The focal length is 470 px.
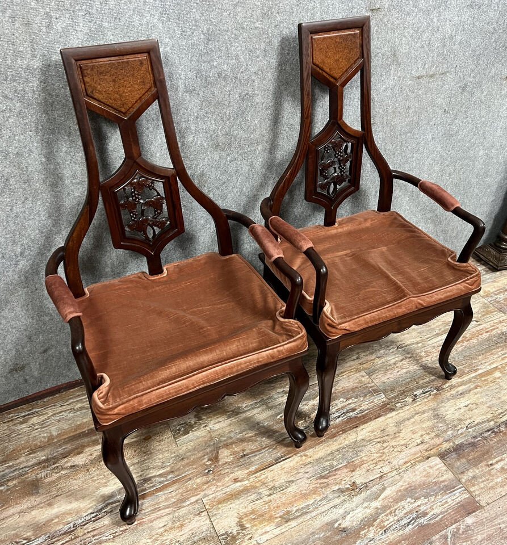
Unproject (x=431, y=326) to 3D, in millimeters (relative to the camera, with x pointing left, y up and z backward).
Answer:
(-813, -245, -2150)

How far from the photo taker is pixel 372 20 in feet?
5.37

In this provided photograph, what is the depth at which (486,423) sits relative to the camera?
171cm

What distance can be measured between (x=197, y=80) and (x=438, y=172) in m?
1.24

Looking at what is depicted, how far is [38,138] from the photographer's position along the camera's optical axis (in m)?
1.39

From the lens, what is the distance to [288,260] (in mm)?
1643

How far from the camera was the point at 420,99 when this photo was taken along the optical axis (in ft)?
6.24

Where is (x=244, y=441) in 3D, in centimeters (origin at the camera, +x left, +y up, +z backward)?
(3, -60, -167)

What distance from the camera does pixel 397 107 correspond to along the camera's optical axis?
1875 mm

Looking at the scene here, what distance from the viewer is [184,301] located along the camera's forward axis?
1501 mm

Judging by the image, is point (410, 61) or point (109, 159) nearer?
point (109, 159)

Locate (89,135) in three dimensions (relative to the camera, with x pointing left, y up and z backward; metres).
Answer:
(0.46, 0.39, -1.33)

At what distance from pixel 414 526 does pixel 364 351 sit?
0.73m

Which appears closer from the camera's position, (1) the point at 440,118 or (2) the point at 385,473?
(2) the point at 385,473

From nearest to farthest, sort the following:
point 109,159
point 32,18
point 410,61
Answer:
point 32,18 → point 109,159 → point 410,61

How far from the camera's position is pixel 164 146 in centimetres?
156

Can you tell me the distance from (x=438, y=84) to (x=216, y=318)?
4.38ft

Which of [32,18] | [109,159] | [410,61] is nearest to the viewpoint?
[32,18]

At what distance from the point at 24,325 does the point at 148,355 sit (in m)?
0.64

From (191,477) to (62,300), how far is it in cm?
76

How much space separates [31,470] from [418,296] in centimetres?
142

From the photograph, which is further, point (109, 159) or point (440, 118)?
point (440, 118)

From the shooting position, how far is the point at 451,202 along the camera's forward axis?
1608 mm
